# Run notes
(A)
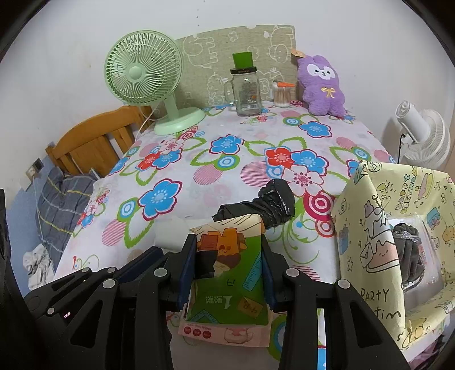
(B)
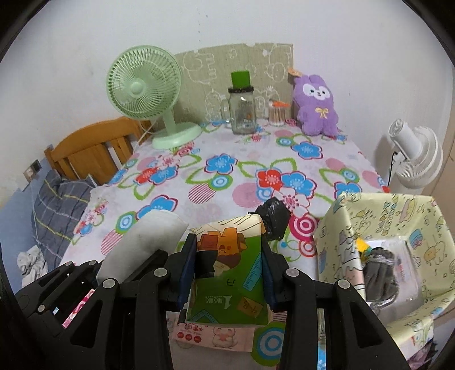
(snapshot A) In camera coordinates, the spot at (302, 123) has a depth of 0.39 m.
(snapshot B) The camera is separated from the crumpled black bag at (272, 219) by 0.22 m.
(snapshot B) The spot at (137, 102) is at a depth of 0.36 m.
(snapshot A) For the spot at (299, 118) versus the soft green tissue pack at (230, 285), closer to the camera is the soft green tissue pack at (230, 285).
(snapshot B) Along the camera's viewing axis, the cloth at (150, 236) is 0.12 m out.
